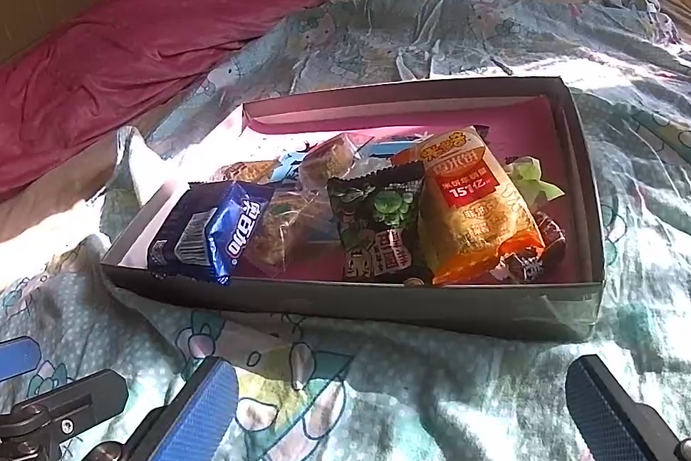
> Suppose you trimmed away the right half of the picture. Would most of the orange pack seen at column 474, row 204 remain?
No.
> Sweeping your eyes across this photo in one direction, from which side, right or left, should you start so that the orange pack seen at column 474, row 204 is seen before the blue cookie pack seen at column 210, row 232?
Right.
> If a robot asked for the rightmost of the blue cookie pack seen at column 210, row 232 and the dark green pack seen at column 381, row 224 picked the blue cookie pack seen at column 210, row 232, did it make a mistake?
Yes.
